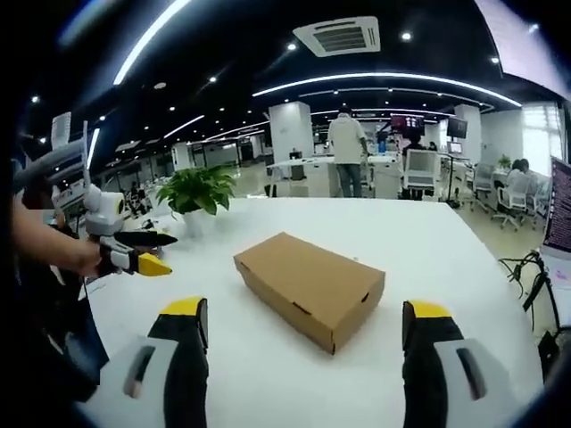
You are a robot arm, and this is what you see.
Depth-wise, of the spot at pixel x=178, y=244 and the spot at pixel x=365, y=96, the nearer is the spot at pixel x=178, y=244.
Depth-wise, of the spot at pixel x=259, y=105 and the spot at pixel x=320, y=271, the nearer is the spot at pixel x=320, y=271.
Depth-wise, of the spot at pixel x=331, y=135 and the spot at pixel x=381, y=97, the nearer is the spot at pixel x=331, y=135.
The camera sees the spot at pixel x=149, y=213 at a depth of 133 centimetres.
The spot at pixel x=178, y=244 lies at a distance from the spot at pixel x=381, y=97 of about 636 centimetres.
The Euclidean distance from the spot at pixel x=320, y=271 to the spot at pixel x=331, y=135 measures 258 centimetres.
